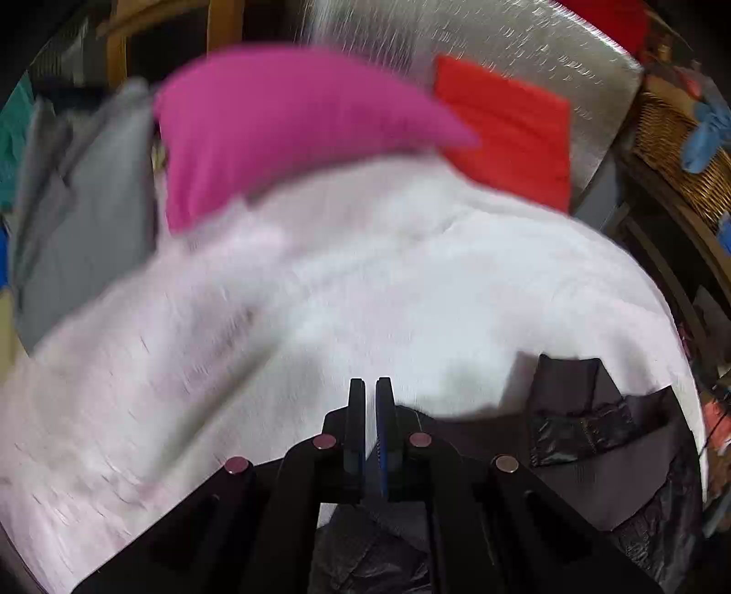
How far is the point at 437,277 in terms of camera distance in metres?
0.311

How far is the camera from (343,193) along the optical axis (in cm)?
34.0

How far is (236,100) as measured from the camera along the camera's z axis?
0.204 metres

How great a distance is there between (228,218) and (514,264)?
0.401 metres

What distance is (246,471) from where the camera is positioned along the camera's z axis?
61 millimetres

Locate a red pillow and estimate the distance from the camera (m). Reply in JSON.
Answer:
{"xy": [507, 128], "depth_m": 0.503}

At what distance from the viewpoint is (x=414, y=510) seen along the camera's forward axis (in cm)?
12.6

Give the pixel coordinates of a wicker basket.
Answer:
(675, 151)

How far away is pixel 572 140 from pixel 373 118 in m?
0.791

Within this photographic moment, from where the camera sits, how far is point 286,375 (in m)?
0.216

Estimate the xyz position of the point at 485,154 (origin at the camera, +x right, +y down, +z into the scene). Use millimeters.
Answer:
(276, -356, 512)

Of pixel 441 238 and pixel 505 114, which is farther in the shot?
pixel 505 114

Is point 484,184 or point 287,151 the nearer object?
point 287,151

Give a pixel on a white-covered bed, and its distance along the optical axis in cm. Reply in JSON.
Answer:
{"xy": [389, 297], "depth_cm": 28.2}

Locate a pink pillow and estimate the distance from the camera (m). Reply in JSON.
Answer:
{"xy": [283, 123], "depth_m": 0.218}

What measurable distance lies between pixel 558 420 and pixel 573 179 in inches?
36.39

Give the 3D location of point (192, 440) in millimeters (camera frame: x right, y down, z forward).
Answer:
(-132, 98, 172)

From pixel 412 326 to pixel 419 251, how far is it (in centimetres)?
11.7

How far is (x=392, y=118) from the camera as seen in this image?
27.2cm

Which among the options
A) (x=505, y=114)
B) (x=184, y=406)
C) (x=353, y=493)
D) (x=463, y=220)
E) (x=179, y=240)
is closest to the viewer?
(x=353, y=493)

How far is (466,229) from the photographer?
15.09 inches
